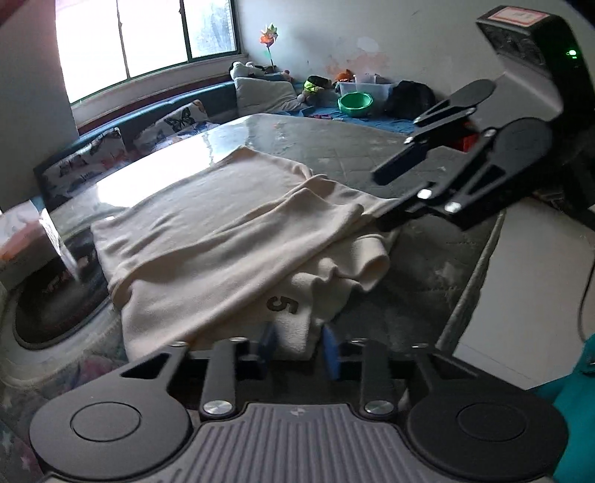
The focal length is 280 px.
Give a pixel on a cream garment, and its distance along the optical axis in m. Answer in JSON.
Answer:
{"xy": [223, 230], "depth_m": 0.257}

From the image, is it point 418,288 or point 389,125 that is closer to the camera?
point 418,288

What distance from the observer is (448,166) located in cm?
36.2

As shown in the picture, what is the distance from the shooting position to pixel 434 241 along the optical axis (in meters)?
0.234

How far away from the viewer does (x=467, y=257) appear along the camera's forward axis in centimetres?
21.4

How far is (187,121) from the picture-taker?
1673 mm

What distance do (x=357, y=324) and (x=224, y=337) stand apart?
86 mm

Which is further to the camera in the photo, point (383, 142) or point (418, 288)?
point (383, 142)

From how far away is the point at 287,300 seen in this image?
0.599ft

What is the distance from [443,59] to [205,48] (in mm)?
2378

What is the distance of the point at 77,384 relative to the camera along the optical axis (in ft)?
0.489

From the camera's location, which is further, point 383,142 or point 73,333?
point 383,142

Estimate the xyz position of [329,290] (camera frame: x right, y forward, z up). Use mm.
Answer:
(21, 191, -19)

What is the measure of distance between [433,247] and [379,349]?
0.167 metres

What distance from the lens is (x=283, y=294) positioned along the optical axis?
0.186 m

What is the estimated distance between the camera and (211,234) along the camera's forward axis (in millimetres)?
255

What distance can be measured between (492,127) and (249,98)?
226.6 cm

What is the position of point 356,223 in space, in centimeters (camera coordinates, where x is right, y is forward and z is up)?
(4.9, 23.3, 3.5)
